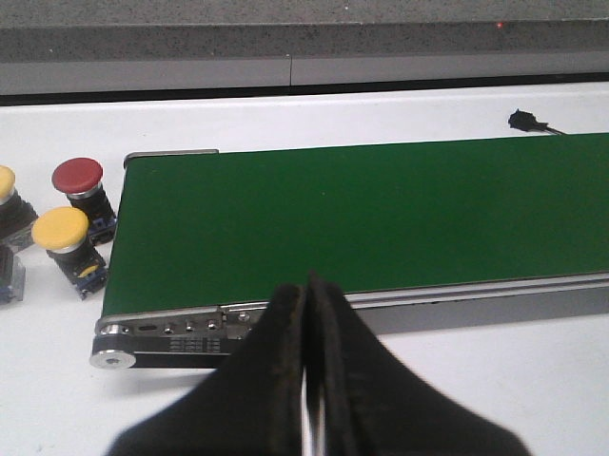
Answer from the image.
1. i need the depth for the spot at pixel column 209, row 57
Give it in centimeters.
52.4
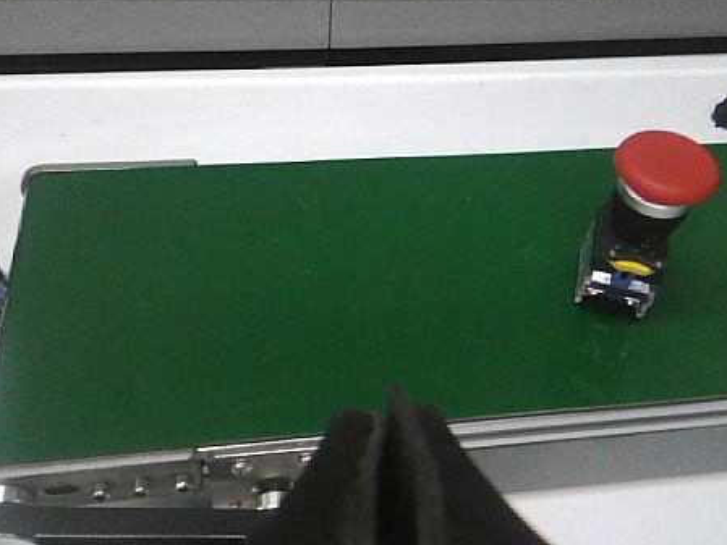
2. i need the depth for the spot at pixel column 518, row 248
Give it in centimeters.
36.4
